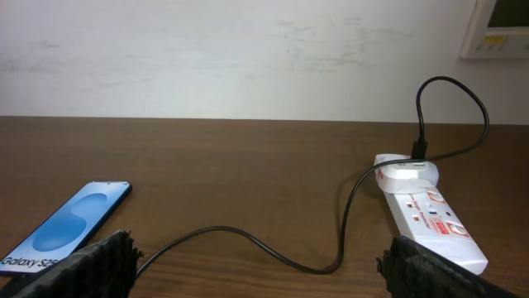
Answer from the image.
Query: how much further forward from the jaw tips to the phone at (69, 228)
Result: 18.2 cm.
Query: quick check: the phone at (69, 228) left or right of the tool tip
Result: Left.
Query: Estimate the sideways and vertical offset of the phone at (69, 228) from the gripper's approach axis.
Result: Left by 23.9 cm, then down by 15.5 cm.
